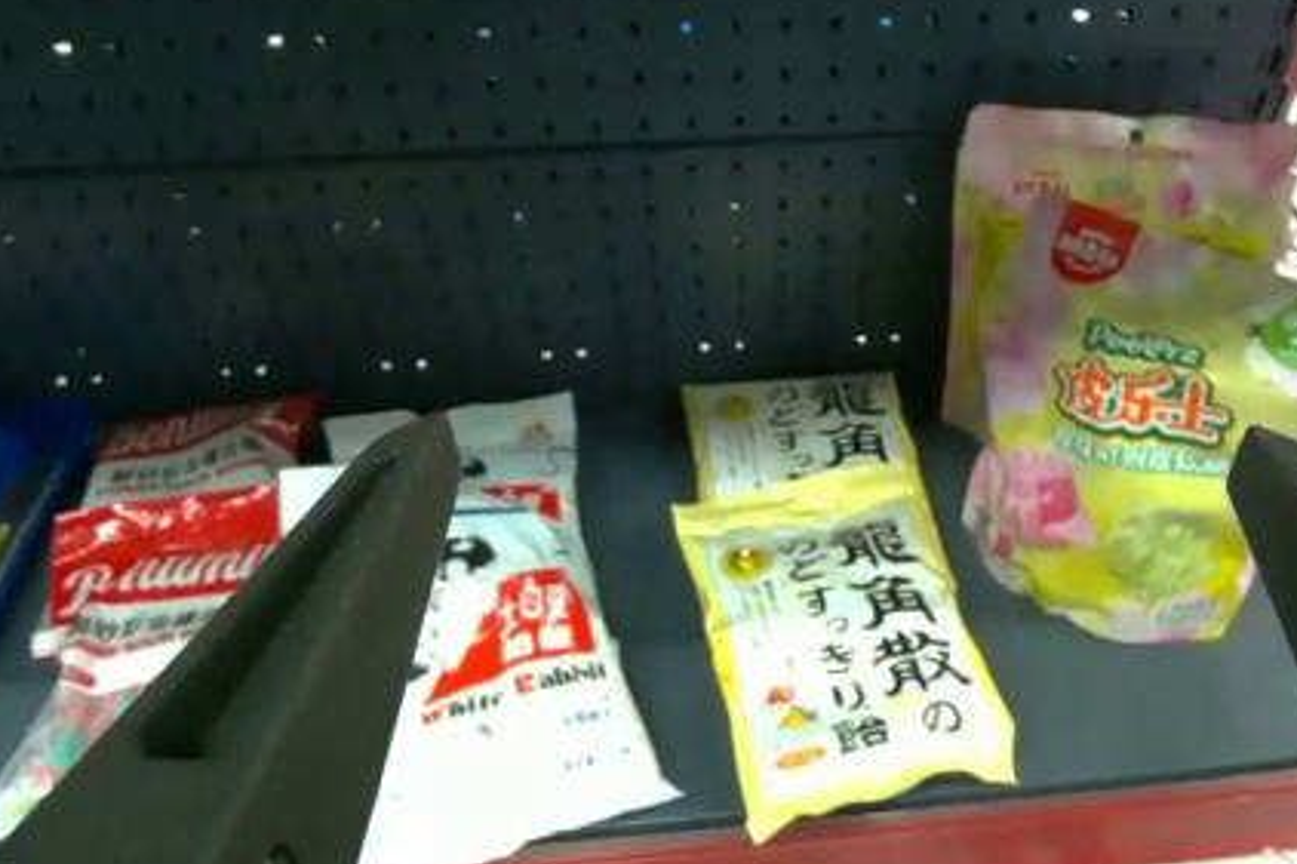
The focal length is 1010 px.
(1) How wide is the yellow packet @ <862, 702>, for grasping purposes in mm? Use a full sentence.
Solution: The yellow packet @ <862, 702> has a width of 119 mm.
